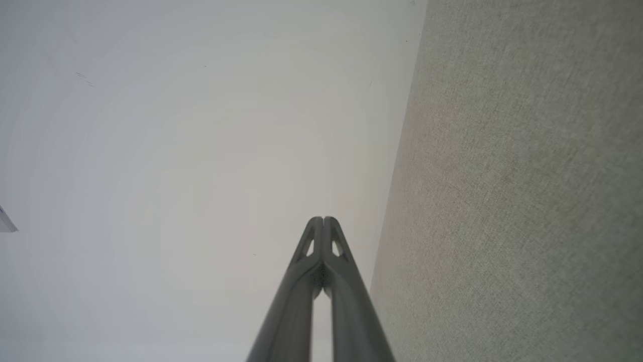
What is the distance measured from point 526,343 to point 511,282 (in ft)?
0.11

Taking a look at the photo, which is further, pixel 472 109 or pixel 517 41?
pixel 472 109

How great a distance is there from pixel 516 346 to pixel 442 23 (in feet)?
0.94

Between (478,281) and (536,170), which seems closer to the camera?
(536,170)

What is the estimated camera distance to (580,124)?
4.53 inches

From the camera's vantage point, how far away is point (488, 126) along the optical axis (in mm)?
178

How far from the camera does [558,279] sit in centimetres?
12.6

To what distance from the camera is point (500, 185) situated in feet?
0.55

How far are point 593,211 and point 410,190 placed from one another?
207 millimetres

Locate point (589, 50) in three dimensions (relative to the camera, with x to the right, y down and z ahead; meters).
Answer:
(0.128, -0.061, 0.109)

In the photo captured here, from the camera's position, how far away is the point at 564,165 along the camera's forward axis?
4.87 inches

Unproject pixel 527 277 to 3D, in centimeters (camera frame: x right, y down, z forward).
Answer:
(12.4, 5.8, 14.4)

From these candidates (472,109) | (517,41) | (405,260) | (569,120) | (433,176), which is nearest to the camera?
(569,120)

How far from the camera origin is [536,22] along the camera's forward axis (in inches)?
5.39

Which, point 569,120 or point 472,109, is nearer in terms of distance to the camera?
point 569,120

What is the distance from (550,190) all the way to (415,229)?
0.565ft

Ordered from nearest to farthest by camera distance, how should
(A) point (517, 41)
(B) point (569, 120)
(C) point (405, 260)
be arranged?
(B) point (569, 120), (A) point (517, 41), (C) point (405, 260)

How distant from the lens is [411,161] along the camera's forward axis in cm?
31.9

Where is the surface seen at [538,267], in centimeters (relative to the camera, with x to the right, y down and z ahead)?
(12.5, 5.0, 13.8)

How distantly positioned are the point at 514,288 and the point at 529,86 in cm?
12.5

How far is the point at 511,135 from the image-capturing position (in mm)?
157

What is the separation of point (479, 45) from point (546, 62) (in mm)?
69

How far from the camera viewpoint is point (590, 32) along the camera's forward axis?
10.8cm
